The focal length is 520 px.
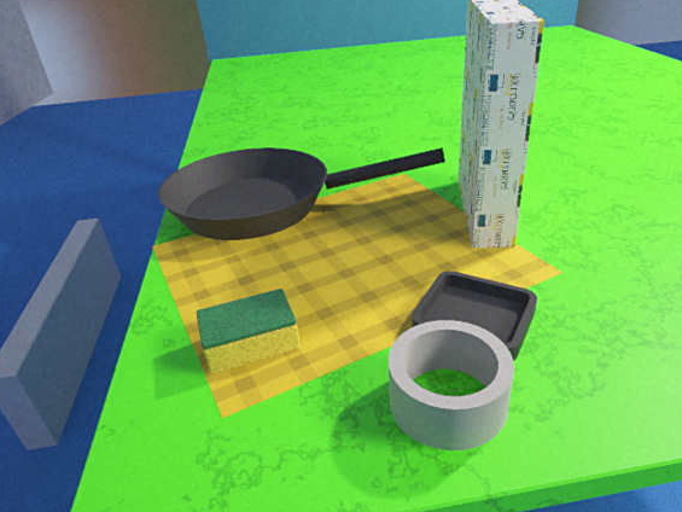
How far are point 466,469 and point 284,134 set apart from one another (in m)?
0.786

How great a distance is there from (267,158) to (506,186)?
0.411 meters

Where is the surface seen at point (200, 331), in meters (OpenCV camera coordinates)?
(-0.130, 0.070, 0.488)

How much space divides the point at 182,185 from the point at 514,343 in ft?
1.792

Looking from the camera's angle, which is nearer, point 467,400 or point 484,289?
point 467,400

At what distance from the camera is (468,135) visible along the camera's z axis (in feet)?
2.177

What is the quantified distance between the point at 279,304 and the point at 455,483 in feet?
0.756

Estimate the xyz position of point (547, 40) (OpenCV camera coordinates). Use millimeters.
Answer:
(627, -655, 1573)

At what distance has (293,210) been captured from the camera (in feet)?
2.260

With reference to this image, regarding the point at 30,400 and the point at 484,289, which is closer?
the point at 484,289

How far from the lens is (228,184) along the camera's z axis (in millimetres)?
842

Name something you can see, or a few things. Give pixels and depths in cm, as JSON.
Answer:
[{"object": "box", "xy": [496, 115], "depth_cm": 54.9}, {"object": "tray", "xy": [479, 307], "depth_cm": 53.9}, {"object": "pan", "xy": [263, 188], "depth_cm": 81.8}, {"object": "sponge", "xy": [248, 330], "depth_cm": 48.4}]

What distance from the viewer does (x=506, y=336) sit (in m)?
0.500

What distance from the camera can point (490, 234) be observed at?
628mm

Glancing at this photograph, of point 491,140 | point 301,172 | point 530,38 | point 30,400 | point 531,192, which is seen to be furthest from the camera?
point 30,400

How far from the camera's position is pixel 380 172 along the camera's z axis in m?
0.731

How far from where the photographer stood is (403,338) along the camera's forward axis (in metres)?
0.444

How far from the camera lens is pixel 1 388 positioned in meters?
1.399
